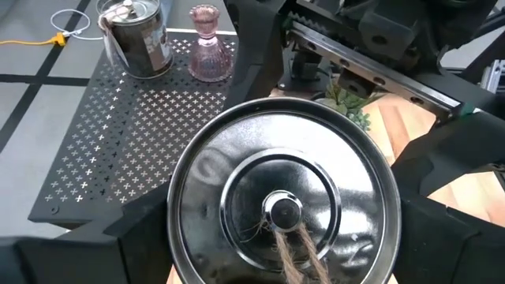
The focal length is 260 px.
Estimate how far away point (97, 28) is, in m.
1.908
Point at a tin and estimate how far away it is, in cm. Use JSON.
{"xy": [132, 20], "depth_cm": 31.3}
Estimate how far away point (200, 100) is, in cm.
36.8
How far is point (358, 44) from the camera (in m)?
0.128
